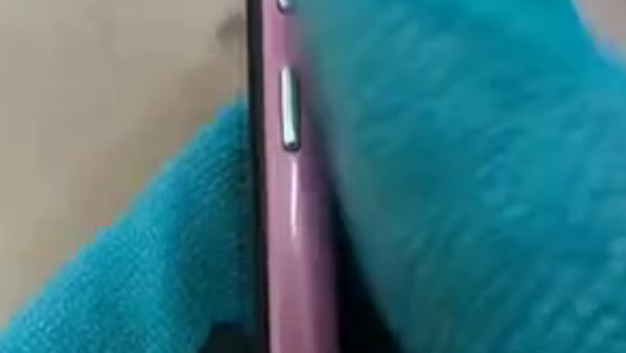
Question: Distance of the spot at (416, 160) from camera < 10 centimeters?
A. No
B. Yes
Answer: B.

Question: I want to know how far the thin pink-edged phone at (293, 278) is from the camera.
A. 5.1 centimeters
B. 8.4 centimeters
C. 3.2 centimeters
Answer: B.

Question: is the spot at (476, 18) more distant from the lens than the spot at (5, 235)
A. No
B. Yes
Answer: A.

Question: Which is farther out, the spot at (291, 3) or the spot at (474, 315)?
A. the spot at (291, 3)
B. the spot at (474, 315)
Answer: A.

